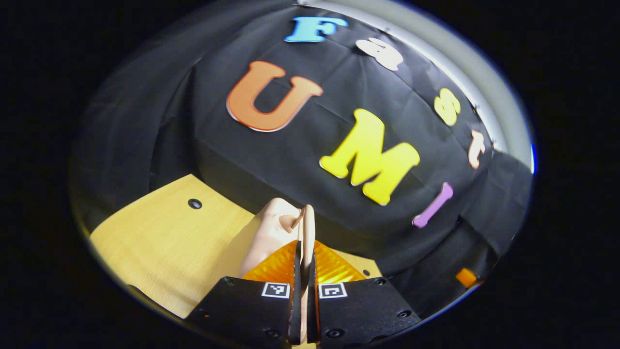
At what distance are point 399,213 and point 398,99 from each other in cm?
55.0

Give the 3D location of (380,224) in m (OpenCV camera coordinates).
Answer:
(0.318, 0.246, 0.606)

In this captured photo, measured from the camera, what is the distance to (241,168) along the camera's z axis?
0.50 metres

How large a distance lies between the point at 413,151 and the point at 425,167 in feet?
0.38

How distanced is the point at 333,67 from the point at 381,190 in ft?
1.81

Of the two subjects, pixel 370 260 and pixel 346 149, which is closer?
pixel 346 149

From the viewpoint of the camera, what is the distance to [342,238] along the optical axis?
24.60 inches

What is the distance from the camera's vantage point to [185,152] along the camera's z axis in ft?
1.52

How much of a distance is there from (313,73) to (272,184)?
0.46 metres

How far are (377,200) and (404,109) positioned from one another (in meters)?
0.43

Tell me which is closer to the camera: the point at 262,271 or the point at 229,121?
the point at 262,271

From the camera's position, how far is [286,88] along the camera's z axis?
1.392 ft

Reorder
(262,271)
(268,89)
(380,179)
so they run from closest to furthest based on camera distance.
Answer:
(262,271), (268,89), (380,179)

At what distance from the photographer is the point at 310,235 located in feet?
0.36

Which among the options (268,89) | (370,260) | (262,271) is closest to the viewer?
(262,271)

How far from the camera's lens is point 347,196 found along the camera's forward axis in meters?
0.55

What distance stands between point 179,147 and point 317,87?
0.59 meters

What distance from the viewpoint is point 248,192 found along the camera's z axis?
53.2cm

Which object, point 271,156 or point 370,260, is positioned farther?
point 370,260

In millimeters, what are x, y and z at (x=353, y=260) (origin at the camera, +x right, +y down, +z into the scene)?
(219, 469, 632)

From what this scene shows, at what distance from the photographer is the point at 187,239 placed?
27.4 centimetres

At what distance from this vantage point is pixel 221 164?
490mm

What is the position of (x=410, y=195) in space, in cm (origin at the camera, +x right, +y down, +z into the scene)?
(44.6, 9.4, 56.9)
